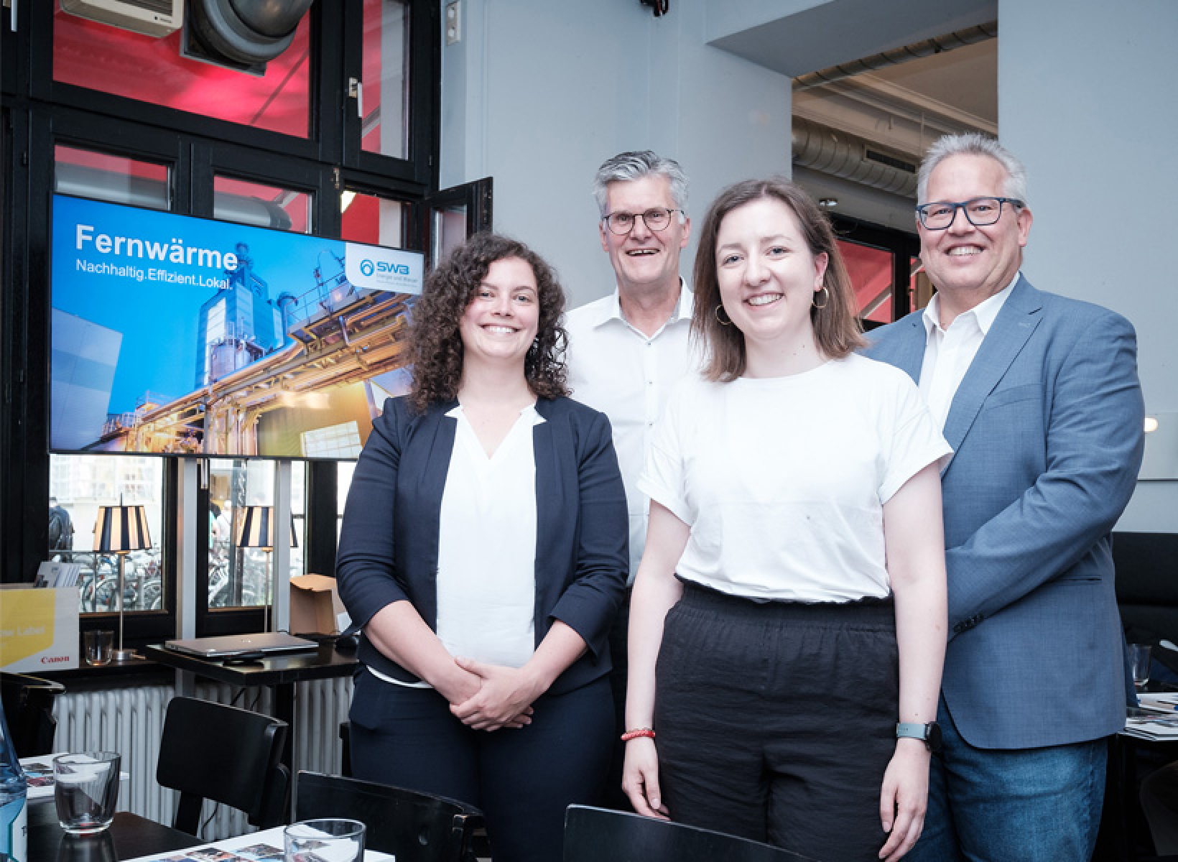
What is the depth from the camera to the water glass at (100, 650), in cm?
367.1
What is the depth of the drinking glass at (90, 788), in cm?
159.5
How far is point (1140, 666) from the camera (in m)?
3.160
